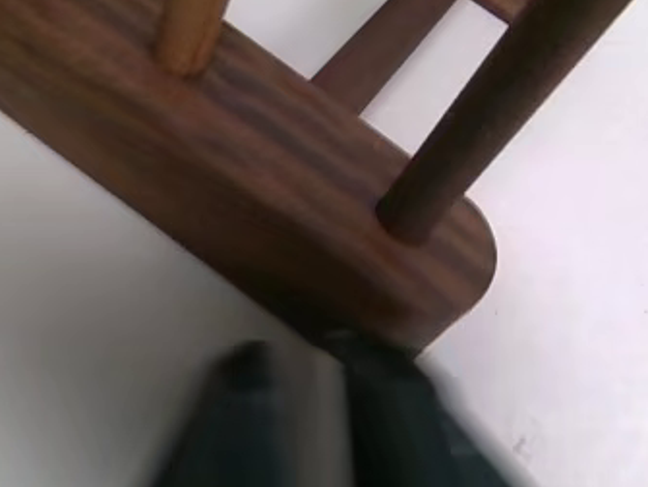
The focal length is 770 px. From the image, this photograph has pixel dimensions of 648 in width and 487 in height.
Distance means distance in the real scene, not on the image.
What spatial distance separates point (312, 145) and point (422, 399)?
39mm

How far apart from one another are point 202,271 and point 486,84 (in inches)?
1.91

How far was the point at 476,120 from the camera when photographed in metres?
0.087

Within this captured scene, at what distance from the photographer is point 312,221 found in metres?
0.095

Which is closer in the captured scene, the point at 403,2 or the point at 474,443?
the point at 474,443

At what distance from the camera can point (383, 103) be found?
0.477ft

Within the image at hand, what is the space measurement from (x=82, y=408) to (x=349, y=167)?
0.153ft

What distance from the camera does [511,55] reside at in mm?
80

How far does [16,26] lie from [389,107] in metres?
0.071

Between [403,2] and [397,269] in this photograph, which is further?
[403,2]

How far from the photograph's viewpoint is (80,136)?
4.23 inches

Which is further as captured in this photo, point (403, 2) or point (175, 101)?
point (403, 2)

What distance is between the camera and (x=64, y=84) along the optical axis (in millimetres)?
98

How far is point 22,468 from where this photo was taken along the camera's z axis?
0.289 feet

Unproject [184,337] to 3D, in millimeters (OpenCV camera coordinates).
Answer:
(-19, 13, 105)

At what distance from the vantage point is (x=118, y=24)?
10.0cm

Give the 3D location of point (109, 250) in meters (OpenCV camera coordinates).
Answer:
(-0.031, 0.001, 0.109)

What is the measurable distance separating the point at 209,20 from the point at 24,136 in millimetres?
39

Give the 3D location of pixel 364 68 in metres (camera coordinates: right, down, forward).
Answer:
(0.006, -0.027, 0.122)

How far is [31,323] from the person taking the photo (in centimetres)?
9.8

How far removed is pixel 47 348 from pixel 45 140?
3.4 cm
